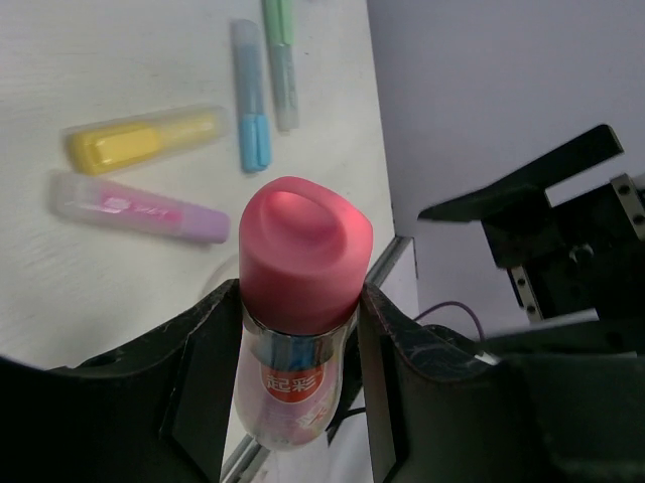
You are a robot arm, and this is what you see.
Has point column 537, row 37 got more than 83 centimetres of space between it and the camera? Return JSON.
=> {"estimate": false}
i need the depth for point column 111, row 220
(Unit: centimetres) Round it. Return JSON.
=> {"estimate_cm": 22}
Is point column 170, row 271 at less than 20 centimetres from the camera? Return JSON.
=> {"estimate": false}
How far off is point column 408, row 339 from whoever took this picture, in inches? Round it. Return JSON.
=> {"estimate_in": 3}
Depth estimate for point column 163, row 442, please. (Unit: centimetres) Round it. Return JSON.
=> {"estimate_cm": 7}
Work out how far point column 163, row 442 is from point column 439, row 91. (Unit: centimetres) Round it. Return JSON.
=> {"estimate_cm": 64}
